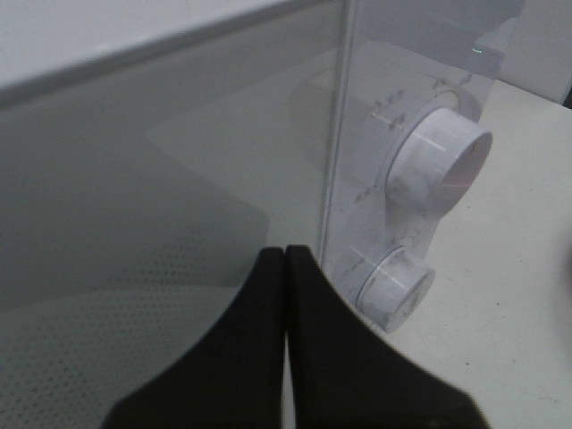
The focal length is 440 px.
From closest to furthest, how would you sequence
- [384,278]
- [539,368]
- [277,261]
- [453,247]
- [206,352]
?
[206,352], [277,261], [384,278], [539,368], [453,247]

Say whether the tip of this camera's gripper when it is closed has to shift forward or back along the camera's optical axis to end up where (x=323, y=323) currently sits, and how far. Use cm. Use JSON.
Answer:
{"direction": "back", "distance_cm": 4.0}

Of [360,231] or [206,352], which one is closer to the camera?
[206,352]

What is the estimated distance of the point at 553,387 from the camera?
28.4cm

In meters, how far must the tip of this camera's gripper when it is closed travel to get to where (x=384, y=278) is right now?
0.08

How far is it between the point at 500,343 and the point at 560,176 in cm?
21.8

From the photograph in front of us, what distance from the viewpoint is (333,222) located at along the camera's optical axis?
0.483 feet

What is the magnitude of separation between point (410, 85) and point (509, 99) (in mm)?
477

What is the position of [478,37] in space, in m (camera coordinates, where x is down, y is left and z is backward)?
(-0.054, -0.067, -0.153)

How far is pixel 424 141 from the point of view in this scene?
0.14 meters

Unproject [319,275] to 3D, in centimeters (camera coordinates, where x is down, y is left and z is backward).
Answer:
(1.8, -0.8, -10.0)

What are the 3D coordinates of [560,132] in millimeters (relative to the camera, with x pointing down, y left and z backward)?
(-69, -306, -494)

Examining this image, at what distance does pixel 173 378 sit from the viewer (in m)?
0.06

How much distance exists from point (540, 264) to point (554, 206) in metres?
0.08

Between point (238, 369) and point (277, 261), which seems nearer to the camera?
point (238, 369)

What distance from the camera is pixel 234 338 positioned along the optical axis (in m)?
0.08

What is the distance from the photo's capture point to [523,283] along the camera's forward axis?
13.51 inches

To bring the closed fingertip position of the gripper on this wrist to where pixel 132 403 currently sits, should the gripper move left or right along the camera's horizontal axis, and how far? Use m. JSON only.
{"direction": "left", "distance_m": 0.019}

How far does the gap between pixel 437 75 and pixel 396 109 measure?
21 mm

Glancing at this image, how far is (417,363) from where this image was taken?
293 mm

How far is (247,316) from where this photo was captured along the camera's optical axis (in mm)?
84

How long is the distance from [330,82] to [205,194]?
0.04 meters

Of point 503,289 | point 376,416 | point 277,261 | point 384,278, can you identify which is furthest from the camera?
point 503,289

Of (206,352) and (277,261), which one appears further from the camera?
(277,261)

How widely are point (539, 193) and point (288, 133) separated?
1.292 feet

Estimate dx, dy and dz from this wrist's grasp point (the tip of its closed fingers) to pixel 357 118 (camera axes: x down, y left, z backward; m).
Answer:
(-0.053, -0.020, -0.003)

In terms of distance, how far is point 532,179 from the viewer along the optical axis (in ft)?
1.43
